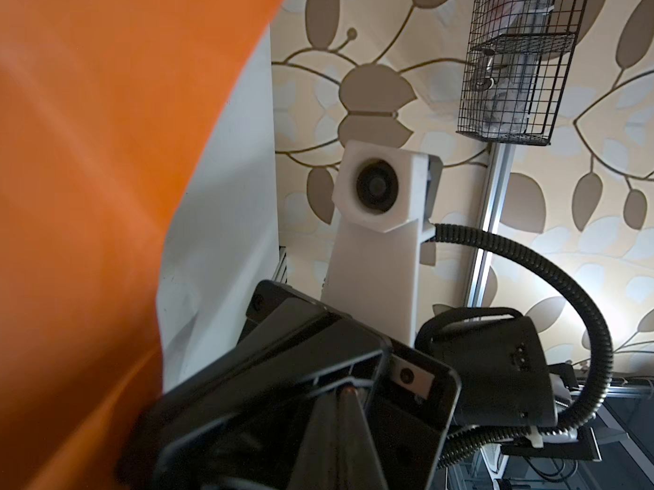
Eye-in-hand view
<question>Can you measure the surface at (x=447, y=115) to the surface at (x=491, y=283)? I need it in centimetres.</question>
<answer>Straight line: 34.4 centimetres.</answer>
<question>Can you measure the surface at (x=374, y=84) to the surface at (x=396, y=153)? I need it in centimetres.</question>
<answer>Straight line: 44.1 centimetres.</answer>
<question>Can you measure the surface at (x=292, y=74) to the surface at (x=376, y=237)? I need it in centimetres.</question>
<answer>Straight line: 47.8 centimetres.</answer>
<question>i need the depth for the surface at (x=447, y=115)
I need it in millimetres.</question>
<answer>It's roughly 535 millimetres from the lens.</answer>
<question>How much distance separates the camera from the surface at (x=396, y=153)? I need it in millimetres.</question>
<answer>Depth: 148 millimetres.</answer>
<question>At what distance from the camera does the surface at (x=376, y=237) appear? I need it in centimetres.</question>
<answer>It's roughly 15.1 centimetres from the lens.</answer>
